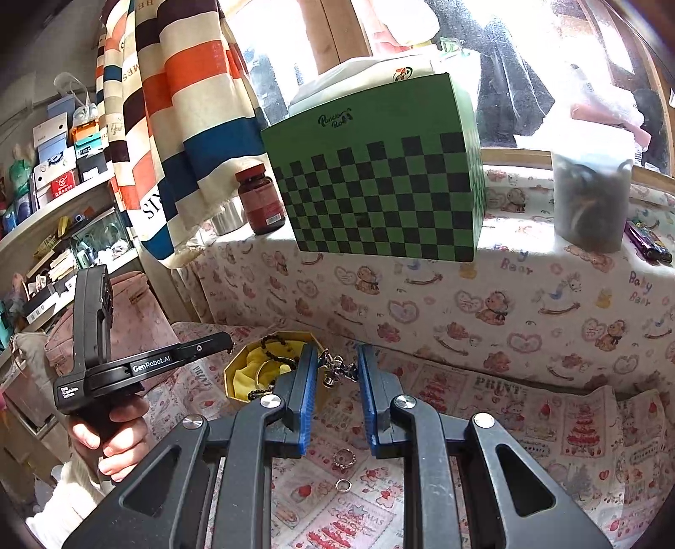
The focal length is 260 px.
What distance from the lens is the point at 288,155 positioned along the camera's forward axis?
0.678 ft

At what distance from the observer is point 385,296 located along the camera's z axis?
272 millimetres

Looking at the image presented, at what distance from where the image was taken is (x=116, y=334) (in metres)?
0.277

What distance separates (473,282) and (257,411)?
0.195m

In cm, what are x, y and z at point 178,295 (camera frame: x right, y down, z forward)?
(-89.3, 5.9, 126.0)

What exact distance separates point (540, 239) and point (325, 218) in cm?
19.4

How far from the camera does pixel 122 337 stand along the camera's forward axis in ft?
0.931

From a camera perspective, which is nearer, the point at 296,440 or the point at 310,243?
the point at 296,440

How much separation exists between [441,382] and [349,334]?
0.468 feet

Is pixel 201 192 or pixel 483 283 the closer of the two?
pixel 483 283

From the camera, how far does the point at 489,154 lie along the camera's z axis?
0.848 ft

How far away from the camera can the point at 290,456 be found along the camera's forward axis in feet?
0.223

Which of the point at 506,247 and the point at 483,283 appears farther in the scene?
the point at 483,283

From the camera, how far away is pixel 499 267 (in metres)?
0.180

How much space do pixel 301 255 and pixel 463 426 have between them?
0.269m

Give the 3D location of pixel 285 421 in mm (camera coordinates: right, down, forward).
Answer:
(-17, 45, 76)

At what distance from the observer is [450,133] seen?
0.420 feet

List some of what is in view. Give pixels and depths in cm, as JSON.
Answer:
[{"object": "cloth", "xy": [527, 406], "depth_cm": 18.6}, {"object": "striped towel", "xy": [182, 106], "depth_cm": 24.4}, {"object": "ledge", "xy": [464, 296], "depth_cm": 21.3}]
